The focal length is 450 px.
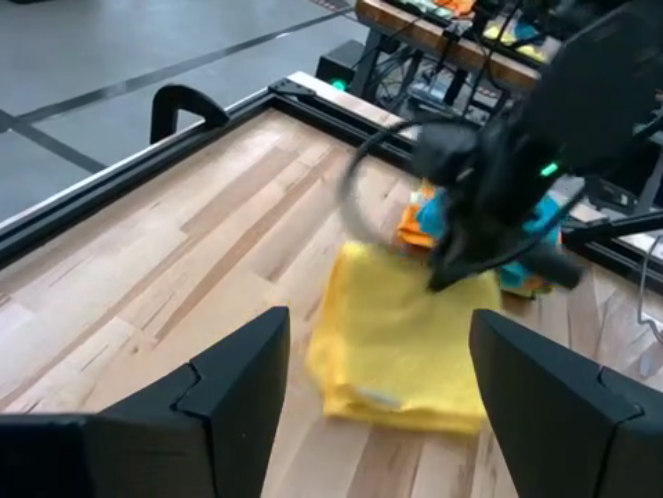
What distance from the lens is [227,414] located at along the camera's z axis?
0.209 feet

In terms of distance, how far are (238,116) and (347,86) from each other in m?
1.557

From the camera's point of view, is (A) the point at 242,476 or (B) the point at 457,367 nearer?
(A) the point at 242,476

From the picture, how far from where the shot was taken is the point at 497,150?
328 millimetres

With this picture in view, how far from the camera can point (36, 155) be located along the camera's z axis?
6.092ft

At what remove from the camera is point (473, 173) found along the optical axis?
348 millimetres

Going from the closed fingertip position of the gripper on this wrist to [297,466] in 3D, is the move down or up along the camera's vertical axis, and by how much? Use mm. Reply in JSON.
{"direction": "down", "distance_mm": 135}

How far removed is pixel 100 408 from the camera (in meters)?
0.310

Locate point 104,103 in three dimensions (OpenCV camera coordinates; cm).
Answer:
(-114.2, -73.4, 228.7)

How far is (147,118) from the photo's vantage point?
2305 mm

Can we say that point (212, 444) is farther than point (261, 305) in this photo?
No

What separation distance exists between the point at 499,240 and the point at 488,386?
28.2cm

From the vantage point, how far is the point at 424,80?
9.276 feet

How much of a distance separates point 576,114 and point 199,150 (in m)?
0.435

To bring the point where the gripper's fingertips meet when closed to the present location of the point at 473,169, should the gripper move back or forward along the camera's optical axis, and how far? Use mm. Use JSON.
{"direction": "forward", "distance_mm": 239}

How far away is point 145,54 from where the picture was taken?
9.279 ft

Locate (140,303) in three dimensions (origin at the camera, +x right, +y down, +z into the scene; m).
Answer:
(-0.161, 0.046, 0.382)

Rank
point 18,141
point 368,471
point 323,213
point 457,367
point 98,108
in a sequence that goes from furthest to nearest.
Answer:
point 98,108 → point 18,141 → point 323,213 → point 457,367 → point 368,471

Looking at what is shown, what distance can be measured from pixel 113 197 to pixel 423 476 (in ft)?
1.277

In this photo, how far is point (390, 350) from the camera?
14.70 inches

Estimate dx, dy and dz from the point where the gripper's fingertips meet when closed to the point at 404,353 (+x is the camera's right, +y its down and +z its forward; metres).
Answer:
(0.047, 0.068, 0.266)

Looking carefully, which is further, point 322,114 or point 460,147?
point 322,114

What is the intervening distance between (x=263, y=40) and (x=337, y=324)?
366.2 cm

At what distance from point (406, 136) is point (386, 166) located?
9.0 cm

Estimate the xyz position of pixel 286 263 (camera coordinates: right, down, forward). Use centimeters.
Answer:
(-4.6, 1.5, 46.6)

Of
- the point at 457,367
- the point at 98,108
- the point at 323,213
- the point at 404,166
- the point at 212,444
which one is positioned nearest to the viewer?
the point at 212,444

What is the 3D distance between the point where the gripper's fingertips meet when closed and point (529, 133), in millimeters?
252
